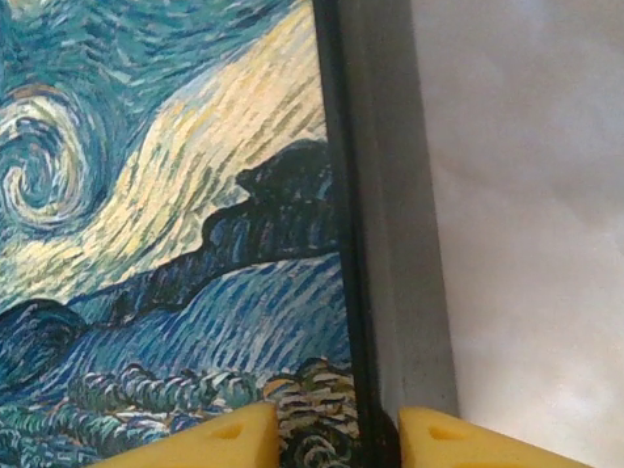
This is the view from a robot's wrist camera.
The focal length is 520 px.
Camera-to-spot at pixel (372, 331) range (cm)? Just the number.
8.5
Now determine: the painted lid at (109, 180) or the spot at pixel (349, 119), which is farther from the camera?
painted lid at (109, 180)
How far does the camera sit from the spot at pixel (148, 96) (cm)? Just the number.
10.3
